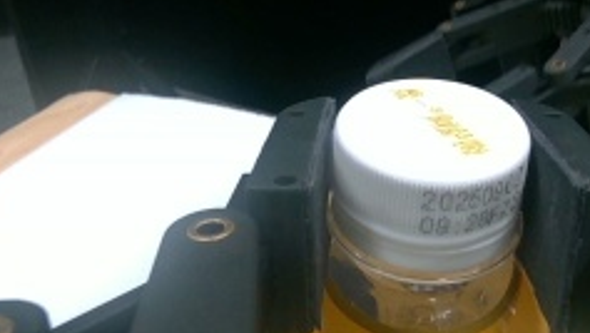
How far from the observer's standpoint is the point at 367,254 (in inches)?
3.23

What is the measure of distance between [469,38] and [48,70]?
1326 millimetres

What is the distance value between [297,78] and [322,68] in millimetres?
76

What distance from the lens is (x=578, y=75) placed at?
16.7 cm

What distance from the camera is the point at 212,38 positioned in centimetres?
134.7

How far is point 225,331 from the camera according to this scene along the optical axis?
5.7 cm

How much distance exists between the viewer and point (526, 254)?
8.4 cm

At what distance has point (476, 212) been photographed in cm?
7.1

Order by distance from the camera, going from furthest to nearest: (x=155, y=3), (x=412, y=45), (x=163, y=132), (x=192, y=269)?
1. (x=155, y=3)
2. (x=163, y=132)
3. (x=412, y=45)
4. (x=192, y=269)

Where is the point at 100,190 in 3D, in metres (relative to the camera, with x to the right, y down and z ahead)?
(-0.129, 0.016, 0.390)

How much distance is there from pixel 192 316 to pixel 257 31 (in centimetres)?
126.4

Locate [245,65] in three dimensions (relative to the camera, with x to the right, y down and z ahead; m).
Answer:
(-0.116, -0.246, 1.345)

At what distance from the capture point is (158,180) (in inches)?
15.50

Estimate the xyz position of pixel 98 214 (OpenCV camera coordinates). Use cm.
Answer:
(-12.3, 3.1, 36.7)

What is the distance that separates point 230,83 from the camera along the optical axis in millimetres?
1394

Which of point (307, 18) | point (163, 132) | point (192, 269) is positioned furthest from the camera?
point (307, 18)

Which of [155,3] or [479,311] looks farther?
[155,3]

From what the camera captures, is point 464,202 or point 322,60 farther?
point 322,60

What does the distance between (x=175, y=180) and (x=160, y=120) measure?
0.272 feet

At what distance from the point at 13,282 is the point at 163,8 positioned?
1.148 metres

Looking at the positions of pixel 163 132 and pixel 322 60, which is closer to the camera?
pixel 163 132

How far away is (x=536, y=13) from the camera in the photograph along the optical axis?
0.709 feet

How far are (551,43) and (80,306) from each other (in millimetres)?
271
